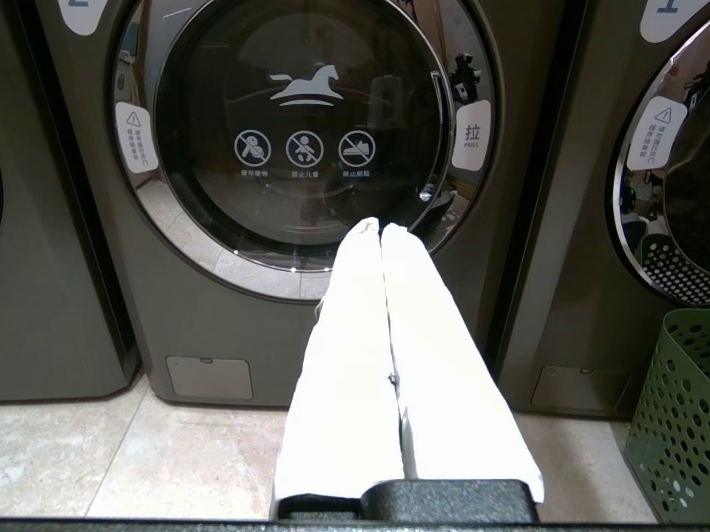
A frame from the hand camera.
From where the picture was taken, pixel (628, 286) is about 79.5 centimetres away.
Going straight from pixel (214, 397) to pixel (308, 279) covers 35.3 centimetres.
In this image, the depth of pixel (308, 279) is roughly 78.8 centimetres.
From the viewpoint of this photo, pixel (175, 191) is 70.3 centimetres away.
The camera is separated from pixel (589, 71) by 64.5 centimetres.
